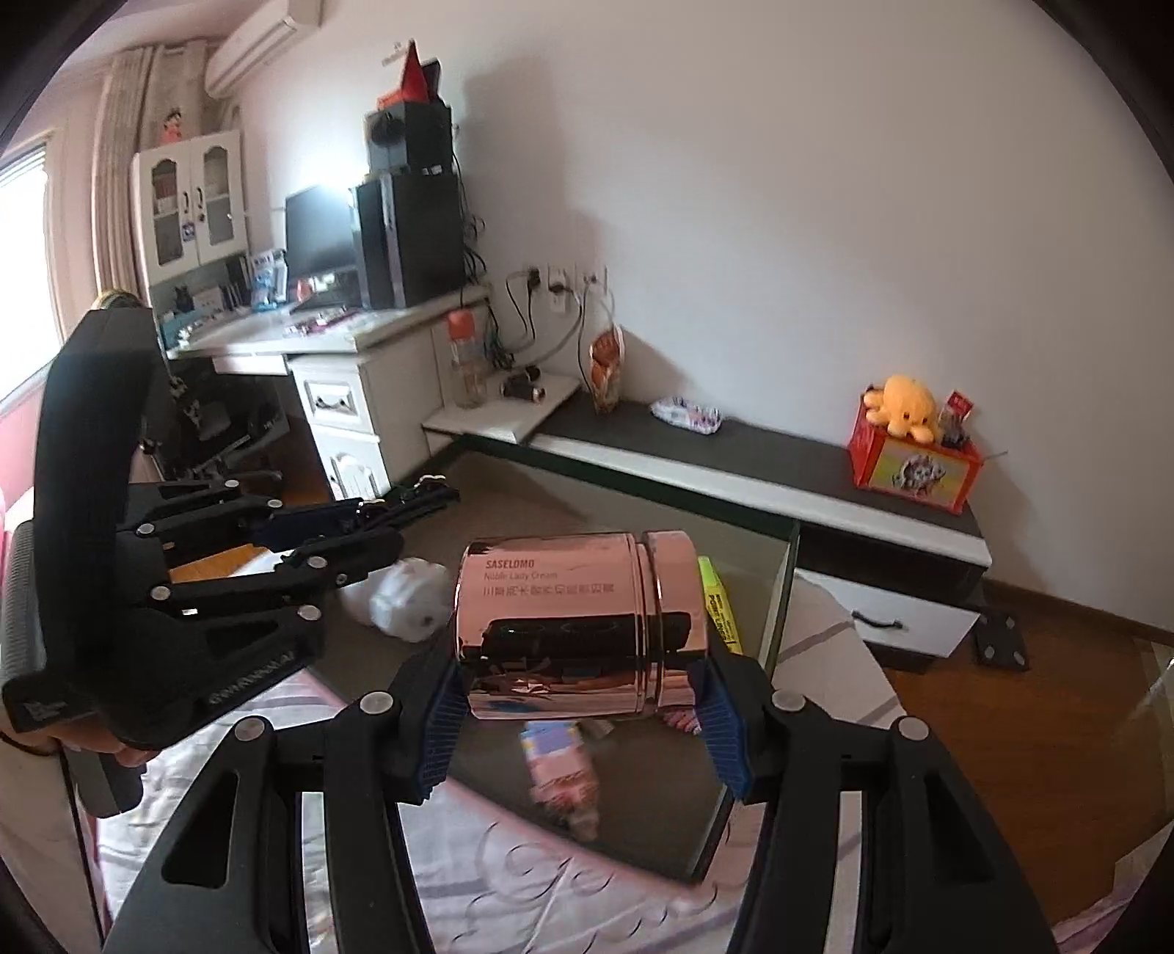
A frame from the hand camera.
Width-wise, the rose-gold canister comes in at 5.2 cm.
